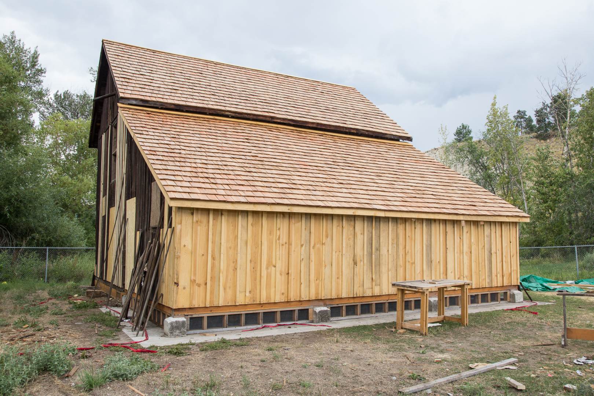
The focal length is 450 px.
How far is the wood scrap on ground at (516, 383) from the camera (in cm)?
527.0
